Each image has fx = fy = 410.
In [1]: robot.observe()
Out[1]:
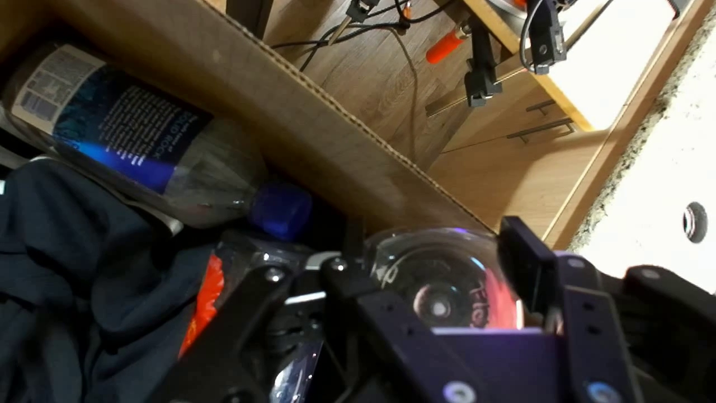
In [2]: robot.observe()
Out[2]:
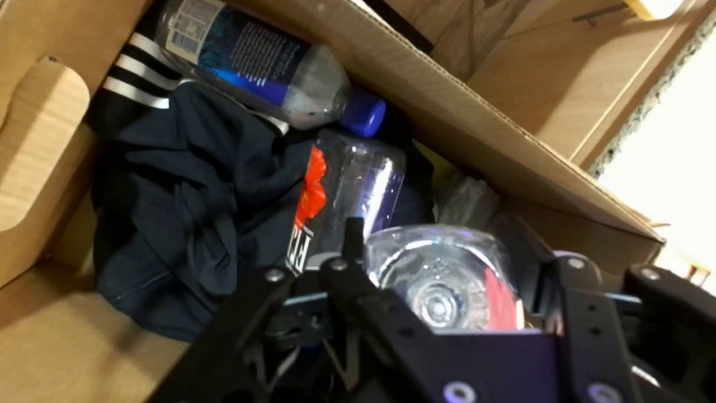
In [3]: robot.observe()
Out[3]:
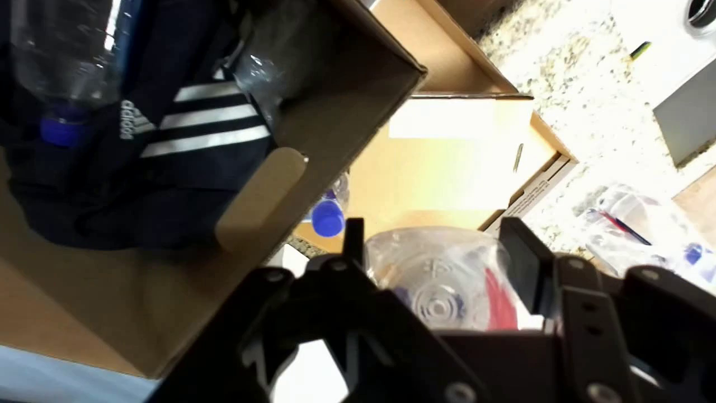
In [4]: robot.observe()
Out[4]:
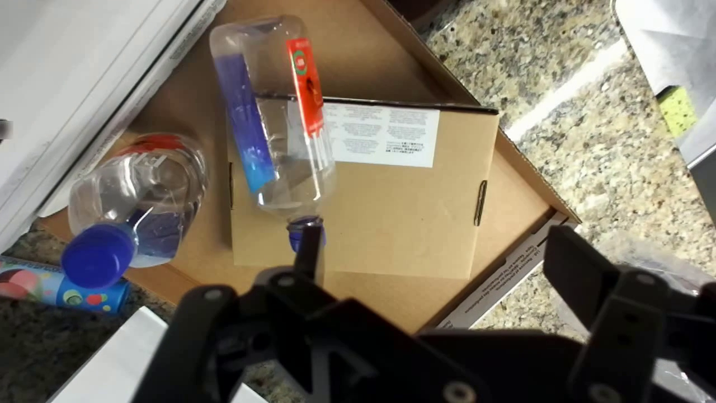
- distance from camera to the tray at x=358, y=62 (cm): 36.9
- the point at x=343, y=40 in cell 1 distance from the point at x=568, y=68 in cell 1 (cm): 103.6
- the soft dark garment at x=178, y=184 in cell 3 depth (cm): 34.3
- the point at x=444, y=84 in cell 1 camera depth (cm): 146.2
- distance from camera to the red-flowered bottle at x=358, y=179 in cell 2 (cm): 29.5
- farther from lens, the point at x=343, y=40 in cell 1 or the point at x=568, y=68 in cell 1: point at x=343, y=40 in cell 1
